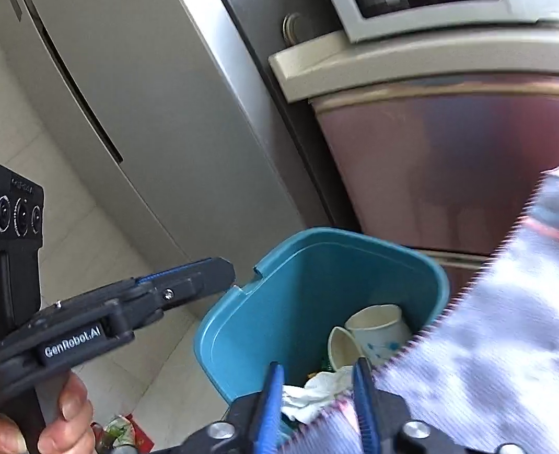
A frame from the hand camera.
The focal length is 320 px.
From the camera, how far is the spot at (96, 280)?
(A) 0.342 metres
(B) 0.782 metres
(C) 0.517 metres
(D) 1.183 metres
(D)
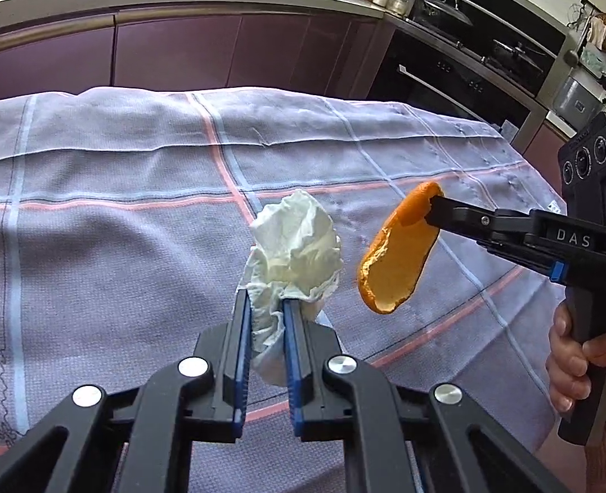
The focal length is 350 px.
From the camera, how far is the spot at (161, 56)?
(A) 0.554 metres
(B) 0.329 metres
(A)
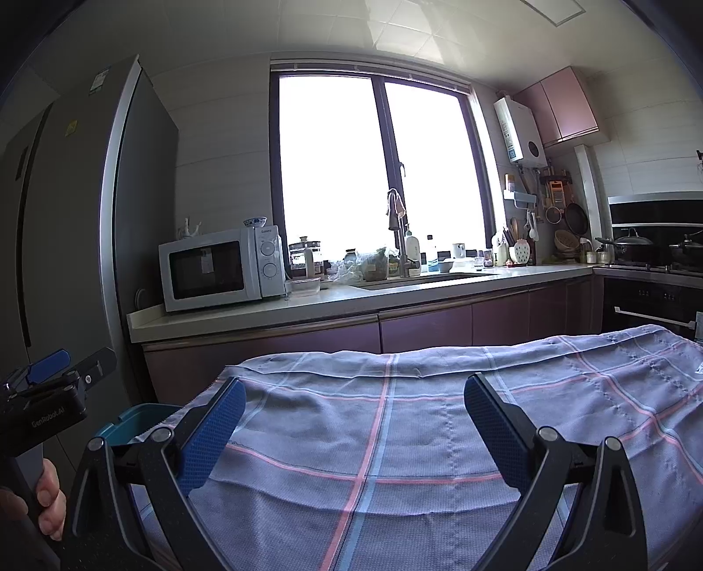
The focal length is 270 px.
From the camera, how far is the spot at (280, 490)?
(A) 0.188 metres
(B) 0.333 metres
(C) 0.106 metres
(A)
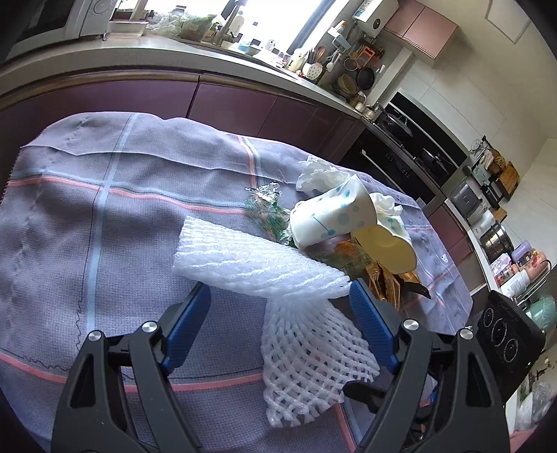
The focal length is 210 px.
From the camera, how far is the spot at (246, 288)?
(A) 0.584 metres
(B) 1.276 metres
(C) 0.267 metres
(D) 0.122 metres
(D)
